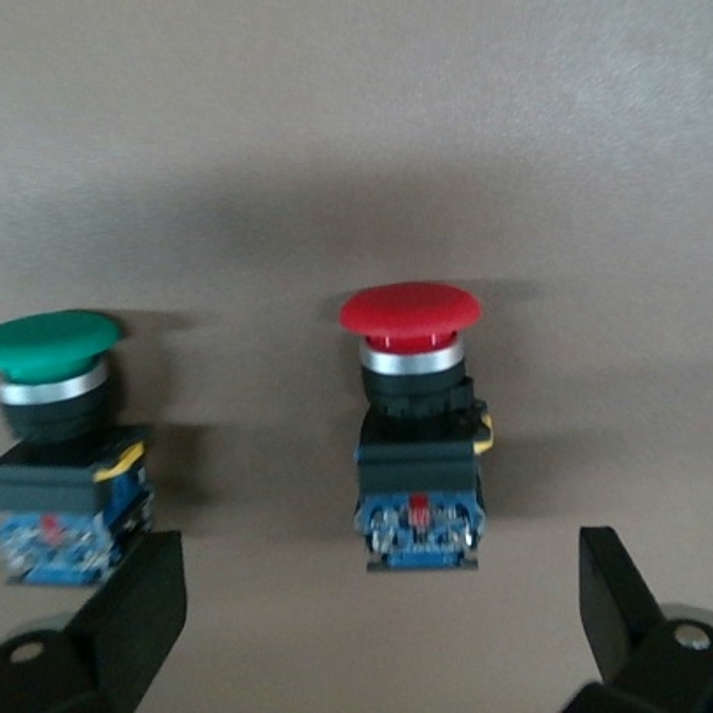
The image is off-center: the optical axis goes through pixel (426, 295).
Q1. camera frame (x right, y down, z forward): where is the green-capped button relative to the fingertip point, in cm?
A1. (-9.7, -4.5, 2.7)

